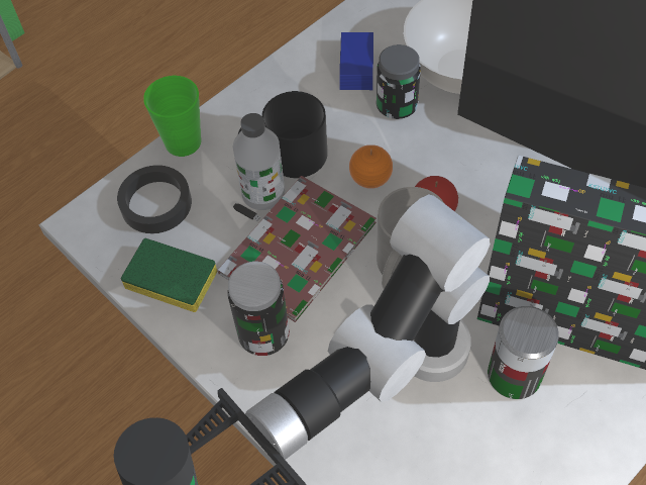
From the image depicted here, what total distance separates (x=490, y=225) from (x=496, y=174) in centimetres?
8.8

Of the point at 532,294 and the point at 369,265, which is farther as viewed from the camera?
the point at 369,265

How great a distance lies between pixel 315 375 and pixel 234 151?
411 mm

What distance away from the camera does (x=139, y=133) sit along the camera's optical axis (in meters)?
2.58

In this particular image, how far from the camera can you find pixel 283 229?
1.25 meters

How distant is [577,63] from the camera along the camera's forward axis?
1.02m

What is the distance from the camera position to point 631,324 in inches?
41.80

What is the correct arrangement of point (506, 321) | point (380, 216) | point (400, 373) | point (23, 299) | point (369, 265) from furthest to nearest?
point (23, 299) → point (369, 265) → point (380, 216) → point (506, 321) → point (400, 373)

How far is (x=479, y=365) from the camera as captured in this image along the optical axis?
45.06 inches

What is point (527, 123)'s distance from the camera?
1148mm

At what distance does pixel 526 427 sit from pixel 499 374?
0.08 meters

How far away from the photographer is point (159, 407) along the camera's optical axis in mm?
2138

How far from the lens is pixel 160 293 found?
1186 mm

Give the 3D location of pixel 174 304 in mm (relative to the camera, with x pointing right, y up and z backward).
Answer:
(-193, -81, -1200)

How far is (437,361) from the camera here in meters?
1.11

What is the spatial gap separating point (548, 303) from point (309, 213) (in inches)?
13.81

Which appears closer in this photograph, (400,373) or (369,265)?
(400,373)

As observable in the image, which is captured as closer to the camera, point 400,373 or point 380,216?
point 400,373

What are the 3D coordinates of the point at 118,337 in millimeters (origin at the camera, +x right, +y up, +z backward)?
(-495, -231, -2238)

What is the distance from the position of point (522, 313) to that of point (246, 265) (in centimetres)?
32.1

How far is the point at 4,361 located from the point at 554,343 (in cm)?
157.7

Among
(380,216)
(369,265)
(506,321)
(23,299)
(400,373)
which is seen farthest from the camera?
(23,299)

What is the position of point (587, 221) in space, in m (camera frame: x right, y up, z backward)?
(0.268, 0.021, -0.934)
